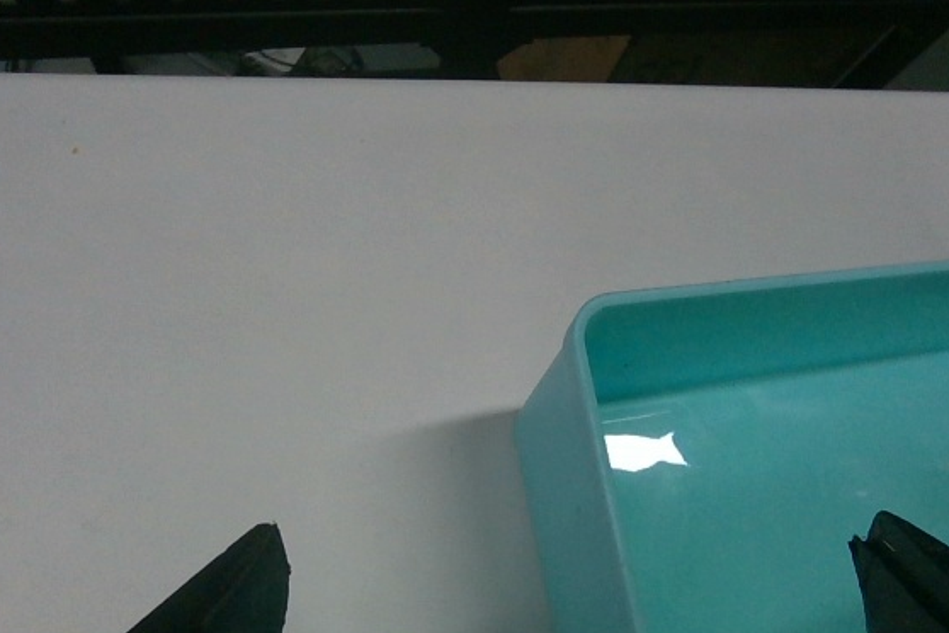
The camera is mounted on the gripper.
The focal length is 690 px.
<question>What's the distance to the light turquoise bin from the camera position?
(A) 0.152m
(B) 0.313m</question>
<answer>B</answer>
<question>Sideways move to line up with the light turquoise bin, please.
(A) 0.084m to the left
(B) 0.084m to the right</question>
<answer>B</answer>
